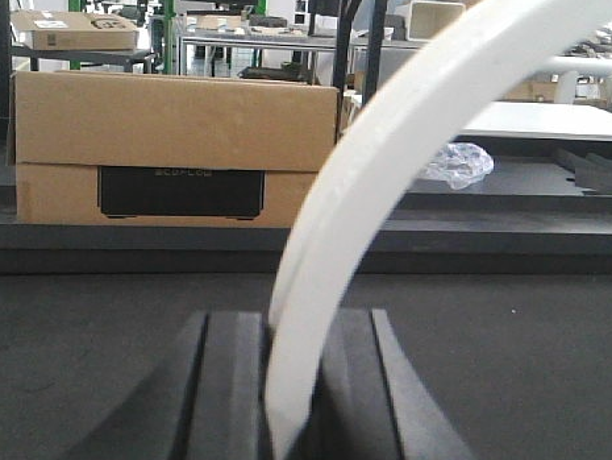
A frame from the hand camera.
1. Identify the one closer to the camera: the curved white PVC pipe @ (423, 106) or the surface at (558, 251).
curved white PVC pipe @ (423, 106)
2. What's the depth of the surface at (400, 223) in this frame (cm)? Round it. Digits only.
118
3. What is the distance between the camera and the surface at (606, 351) (cm)? Round it. Digits only.
89
4. Looking at this photo, what's the depth of the surface at (357, 398) (cm)? Round it. Digits only.
8
5. Distance of the surface at (449, 108) from the lens (cm)? Round it. Digits only.
8
6. What's the distance between the surface at (449, 108) and the surface at (229, 377) (cm)? Round it. Digits only.
4
7. Looking at this photo, what's the depth of the surface at (229, 377) (cm)? Round it. Digits only.
9
8. How far does the camera sit from the surface at (165, 193) (cm)? Round it. Digits only.
93
